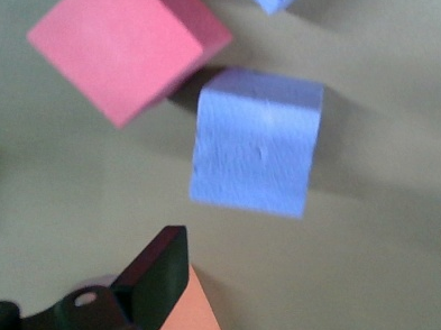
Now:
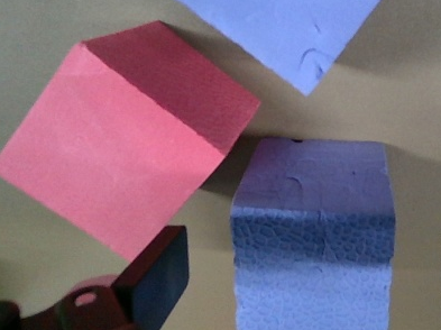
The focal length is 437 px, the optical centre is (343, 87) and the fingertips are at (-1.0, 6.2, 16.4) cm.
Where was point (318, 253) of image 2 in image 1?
[260, 136]
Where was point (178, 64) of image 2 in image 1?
out of view
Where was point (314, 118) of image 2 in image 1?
[270, 59]
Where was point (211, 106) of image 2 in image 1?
[198, 20]
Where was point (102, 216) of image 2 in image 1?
[103, 86]
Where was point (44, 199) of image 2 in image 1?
[62, 64]
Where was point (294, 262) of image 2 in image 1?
[241, 141]
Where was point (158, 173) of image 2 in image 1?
[153, 57]
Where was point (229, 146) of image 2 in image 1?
[207, 47]
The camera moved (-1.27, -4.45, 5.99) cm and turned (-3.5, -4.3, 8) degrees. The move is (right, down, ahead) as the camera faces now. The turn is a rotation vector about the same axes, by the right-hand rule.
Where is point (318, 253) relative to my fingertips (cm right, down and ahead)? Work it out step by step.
Same point in image 1: (260, 136)
Lens distortion: small
Corrected for the turn = (260, 136) rotated by (3.5, 4.3, -8) degrees = (299, 117)
Parallax in y = 117 - 253 = -136 px
Pixels from centre = 117 - 87 = 30 px
Depth = (focal length · move down - pixels from centre · move ahead) / parallax = (437 · (-4.45) - 30 · 5.99) / (-136) = (-1944.65 - 179.7) / (-136) = -2124.35 / (-136) = 15.6 cm
Right of the camera = (x - centre x) · depth / focal length = (318 - 343) · 15.6 / 437 = -0.9 cm
Down from the camera = (y - centre y) · depth / focal length = (253 - 87) · 15.6 / 437 = 5.9 cm
Offset = (right, down, depth) - fingertips = (-0.9, 5.9, 15.6) - (-1.0, 6.2, 16.4) = (0.1, -0.3, -0.8) cm
Is that point where the fingertips would close? yes
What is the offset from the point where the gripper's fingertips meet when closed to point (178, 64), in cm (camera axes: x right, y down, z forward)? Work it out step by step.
Same point in image 1: out of view, so can't triangulate
Estimated depth ≈ 17.3 cm
Right of the camera = (x - centre x) · depth / focal length = (178 - 343) · 17.3 / 437 = -6.5 cm
Down from the camera = (y - centre y) · depth / focal length = (64 - 87) · 17.3 / 437 = -0.9 cm
Offset = (right, down, depth) - fingertips = (-6.5, -0.9, 17.3) - (-1.0, 6.2, 16.4) = (-5.5, -7.1, 0.9) cm
Is that point where the fingertips would close? no
